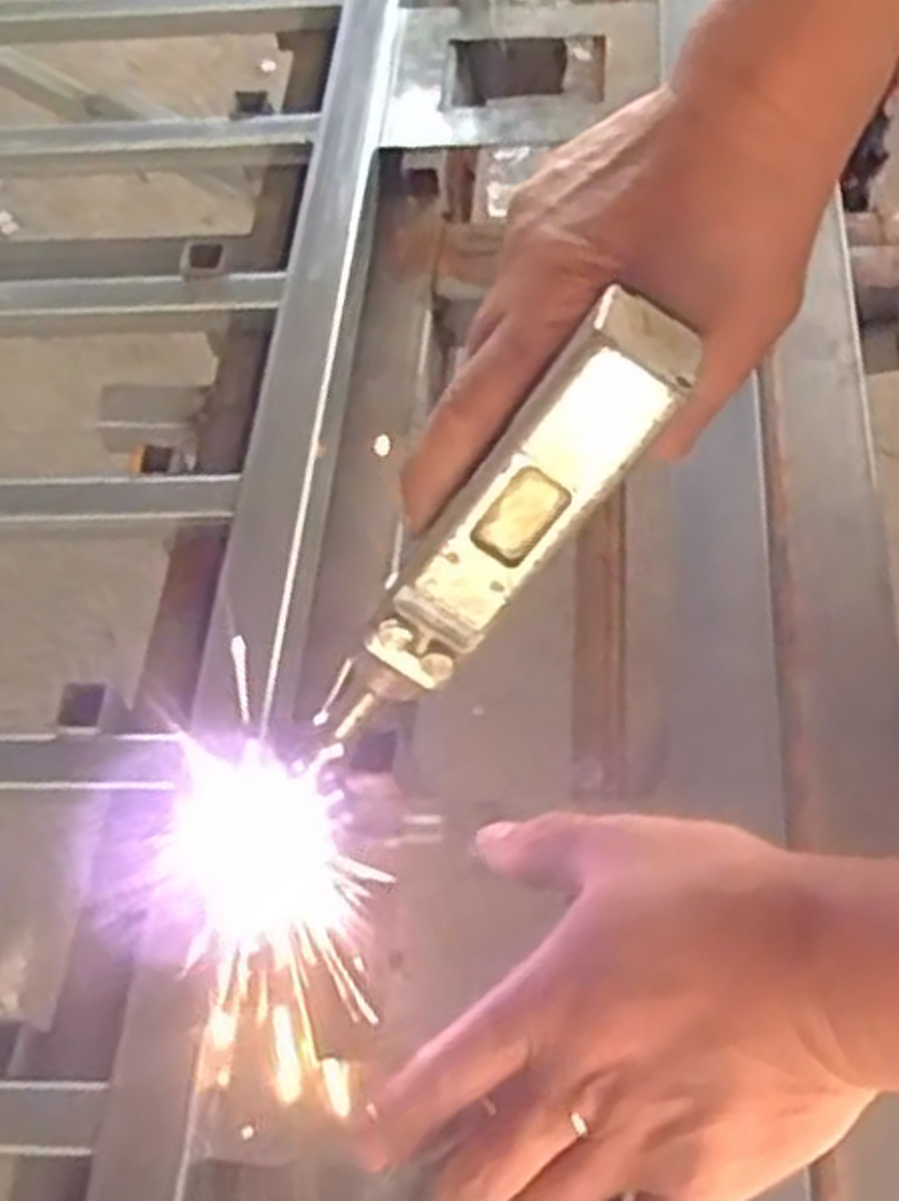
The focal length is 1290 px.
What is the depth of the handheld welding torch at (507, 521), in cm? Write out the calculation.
Opposite edges: (662, 311), (328, 760)
Real size ≈ 16.3 cm
Size in the image = √((662 - 328)² + (760 - 311)²) = 560 px
Distance = focal length × real size / size in the image = 1290 × 16.3 / 560 = 37.5 cm
